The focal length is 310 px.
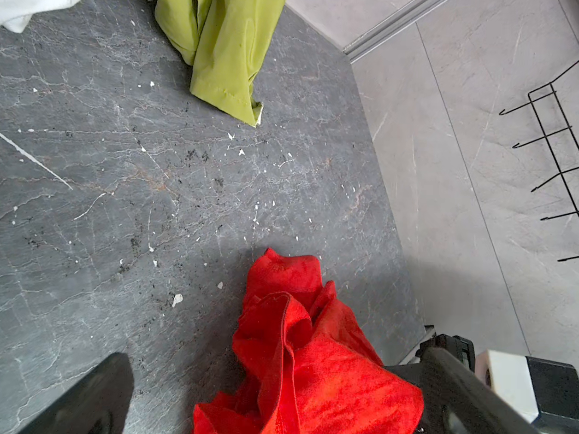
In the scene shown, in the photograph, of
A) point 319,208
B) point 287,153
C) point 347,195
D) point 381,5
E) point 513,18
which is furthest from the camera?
point 381,5

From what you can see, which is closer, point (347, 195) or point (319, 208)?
point (319, 208)

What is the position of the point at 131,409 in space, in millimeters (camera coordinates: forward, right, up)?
(244, -123, -138)

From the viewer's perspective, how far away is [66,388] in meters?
0.217

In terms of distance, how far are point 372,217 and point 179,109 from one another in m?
0.479

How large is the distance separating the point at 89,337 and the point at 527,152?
2.686ft

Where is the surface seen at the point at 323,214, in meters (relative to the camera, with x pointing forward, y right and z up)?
(0.539, 0.059, 0.006)

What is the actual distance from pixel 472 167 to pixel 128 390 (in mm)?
814

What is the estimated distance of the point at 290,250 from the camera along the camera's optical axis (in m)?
0.444

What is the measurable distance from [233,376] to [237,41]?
32.1cm

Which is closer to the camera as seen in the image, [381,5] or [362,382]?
[362,382]

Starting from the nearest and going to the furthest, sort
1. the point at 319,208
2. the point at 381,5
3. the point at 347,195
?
1. the point at 319,208
2. the point at 347,195
3. the point at 381,5

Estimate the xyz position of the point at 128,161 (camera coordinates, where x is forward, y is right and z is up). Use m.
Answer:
(0.287, -0.154, 0.050)

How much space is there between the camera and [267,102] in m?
0.491

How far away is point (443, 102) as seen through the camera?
77.1 cm

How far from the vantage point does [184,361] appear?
28.6 cm

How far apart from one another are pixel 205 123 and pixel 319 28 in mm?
574

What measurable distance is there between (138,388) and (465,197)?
2.461 ft

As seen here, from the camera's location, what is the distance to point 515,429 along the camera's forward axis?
0.063 meters

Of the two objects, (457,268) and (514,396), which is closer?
(514,396)

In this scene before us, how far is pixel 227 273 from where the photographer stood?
1.140 feet

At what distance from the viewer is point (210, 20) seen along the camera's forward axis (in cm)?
32.0

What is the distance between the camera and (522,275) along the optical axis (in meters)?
0.681
